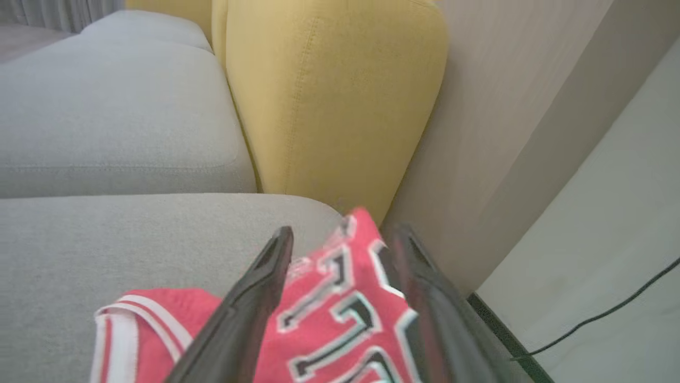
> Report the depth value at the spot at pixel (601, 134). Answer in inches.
19.1 in
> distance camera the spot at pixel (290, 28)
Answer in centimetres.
40.9 cm
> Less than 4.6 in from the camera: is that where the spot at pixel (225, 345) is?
Yes
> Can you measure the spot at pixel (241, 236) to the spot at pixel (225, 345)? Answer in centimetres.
25.9 cm
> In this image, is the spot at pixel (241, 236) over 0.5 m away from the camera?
No
